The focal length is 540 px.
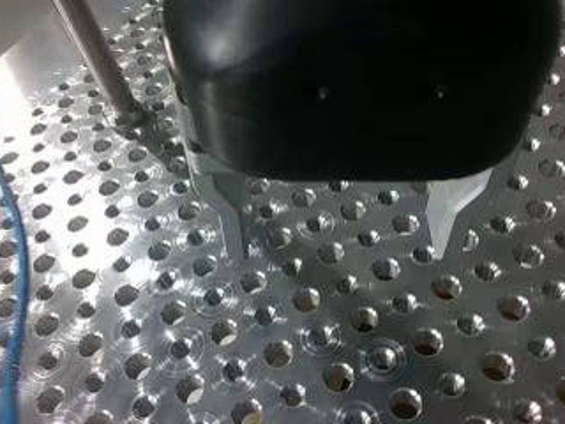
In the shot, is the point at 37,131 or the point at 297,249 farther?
the point at 37,131

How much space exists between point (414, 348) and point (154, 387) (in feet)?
0.263

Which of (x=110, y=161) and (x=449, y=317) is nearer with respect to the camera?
(x=449, y=317)

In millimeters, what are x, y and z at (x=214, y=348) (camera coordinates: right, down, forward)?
(-22, 43, 170)

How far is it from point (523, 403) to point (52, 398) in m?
0.140

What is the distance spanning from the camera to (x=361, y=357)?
0.519 feet

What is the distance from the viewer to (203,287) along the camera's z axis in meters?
0.186

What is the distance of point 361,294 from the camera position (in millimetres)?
172

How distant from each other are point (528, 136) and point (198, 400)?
151mm

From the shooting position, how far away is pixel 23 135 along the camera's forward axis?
0.261 meters

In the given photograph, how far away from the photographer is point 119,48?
11.64 inches

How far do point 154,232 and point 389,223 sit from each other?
0.089 m

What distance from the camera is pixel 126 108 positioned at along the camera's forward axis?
0.245 meters

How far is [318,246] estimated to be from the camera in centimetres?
18.7

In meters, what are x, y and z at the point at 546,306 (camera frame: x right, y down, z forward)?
(0.079, 0.028, 0.157)

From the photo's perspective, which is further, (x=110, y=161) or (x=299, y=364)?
(x=110, y=161)

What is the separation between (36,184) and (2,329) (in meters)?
0.071

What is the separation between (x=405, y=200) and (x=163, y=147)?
109 millimetres

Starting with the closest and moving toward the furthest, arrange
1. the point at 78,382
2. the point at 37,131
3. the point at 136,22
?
the point at 78,382 → the point at 37,131 → the point at 136,22

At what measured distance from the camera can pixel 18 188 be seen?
0.237 m

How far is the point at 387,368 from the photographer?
15.5 centimetres

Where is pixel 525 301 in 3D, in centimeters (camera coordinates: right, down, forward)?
(7.3, 2.7, 16.0)

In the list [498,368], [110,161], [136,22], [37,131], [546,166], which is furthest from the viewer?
[136,22]
